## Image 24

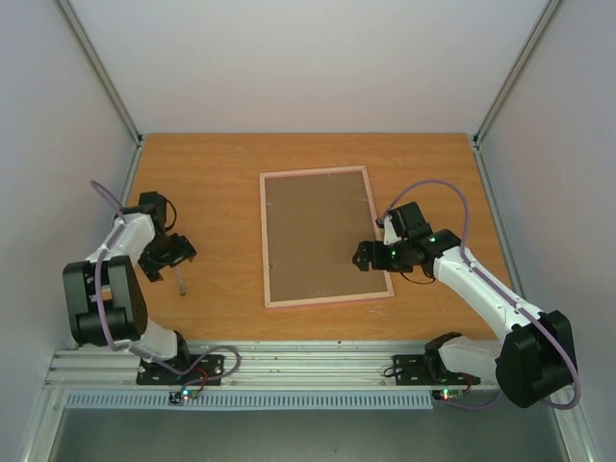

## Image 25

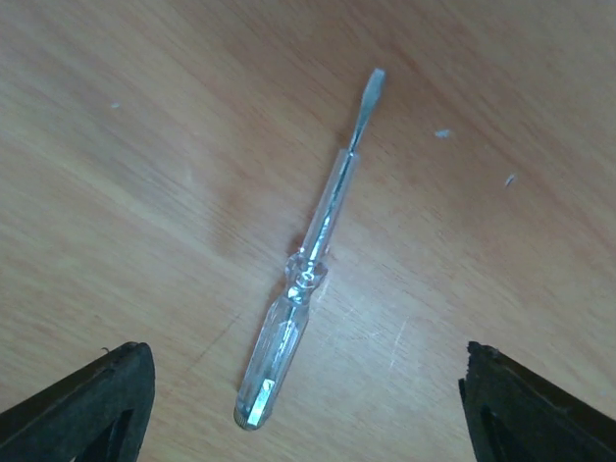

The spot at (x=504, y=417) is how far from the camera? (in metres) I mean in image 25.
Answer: 0.075 m
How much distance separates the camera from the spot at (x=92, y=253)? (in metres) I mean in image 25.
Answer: 0.129 m
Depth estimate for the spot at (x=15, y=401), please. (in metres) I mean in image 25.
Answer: 0.159 m
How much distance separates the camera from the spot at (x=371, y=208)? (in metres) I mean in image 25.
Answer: 0.121 m
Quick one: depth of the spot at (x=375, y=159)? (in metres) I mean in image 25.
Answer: 0.115 m
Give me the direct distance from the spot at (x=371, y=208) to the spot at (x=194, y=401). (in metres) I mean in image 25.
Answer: 0.109 m
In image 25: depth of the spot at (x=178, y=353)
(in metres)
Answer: 0.147 m
